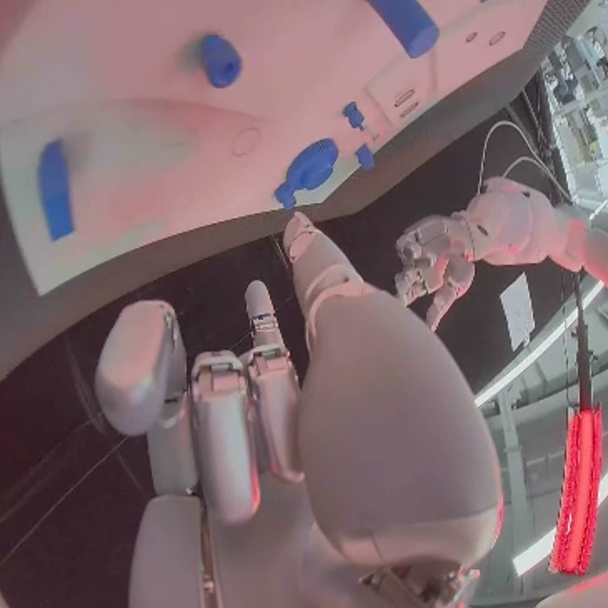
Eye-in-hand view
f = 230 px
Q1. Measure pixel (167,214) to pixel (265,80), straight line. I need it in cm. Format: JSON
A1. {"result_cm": 10.5}

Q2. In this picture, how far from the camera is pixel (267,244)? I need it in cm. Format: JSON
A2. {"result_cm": 92.4}

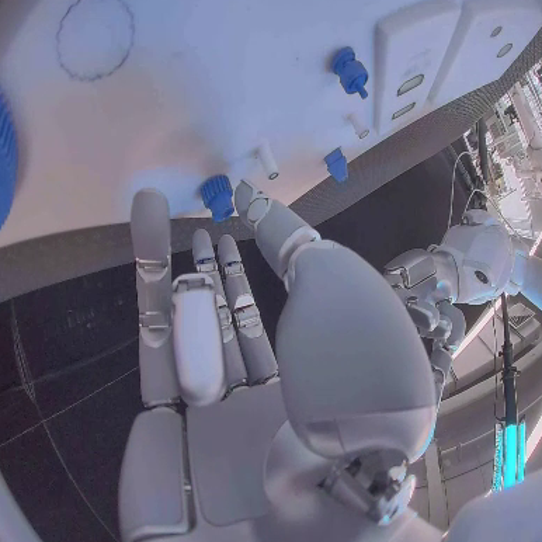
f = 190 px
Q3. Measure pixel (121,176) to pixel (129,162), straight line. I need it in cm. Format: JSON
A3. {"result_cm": 0.9}

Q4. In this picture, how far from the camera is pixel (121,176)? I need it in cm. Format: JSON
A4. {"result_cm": 7.2}

